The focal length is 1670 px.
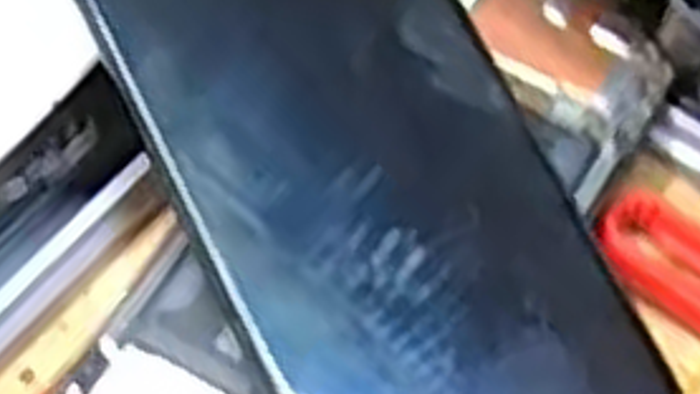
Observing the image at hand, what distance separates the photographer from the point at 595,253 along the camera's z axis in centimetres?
32.8

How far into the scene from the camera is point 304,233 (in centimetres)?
31.9

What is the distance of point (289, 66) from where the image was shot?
33.4 cm

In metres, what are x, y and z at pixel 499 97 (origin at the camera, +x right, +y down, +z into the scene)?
(0.030, -0.020, 0.339)

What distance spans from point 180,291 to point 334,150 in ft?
0.136

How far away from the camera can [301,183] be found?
324mm

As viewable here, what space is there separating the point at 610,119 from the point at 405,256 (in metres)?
0.056

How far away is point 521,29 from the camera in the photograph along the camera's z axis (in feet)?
1.174

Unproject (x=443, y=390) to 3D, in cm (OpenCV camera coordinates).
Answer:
(1.7, 3.6, 31.2)

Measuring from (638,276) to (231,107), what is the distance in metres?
0.091

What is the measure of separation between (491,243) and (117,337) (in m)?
0.076

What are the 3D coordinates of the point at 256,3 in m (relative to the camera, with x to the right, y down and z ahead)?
(-0.019, -0.039, 0.339)

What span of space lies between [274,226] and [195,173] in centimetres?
1.8

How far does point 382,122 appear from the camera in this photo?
0.331 meters

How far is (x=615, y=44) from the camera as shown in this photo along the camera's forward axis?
35.6 cm

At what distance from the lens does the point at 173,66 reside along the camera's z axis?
32.9cm

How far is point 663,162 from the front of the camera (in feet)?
1.181
